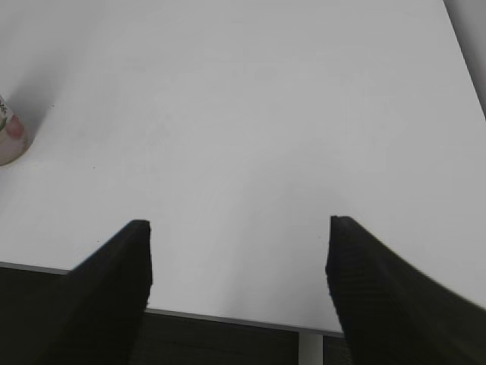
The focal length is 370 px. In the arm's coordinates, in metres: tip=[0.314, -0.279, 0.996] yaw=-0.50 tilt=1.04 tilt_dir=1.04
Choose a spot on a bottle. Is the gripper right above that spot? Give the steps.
Bottle: at (14, 144)
Spot straight below the gripper: (222, 360)
Offset right in the picture ≈ -0.220 m
Offset up in the picture ≈ 0.202 m
Picture right, in the arm's axes = (cos(yaw), sin(yaw)) = (cos(-0.50), sin(-0.50)) = (0.878, -0.479)
Picture up, in the arm's axes = (-sin(yaw), cos(yaw)) = (0.479, 0.878)
Move = offset right × picture right + offset up × picture up = -0.220 × (0.878, -0.479) + 0.202 × (0.479, 0.878) = (-0.096, 0.283) m
New position = tip + move = (0.314, -0.279) + (-0.096, 0.283) = (0.218, 0.004) m
Distance to move = √((-0.096)² + 0.283²) = 0.299 m
Lined up (within 0.02 m)? 0.299 ≥ 0.02, so no
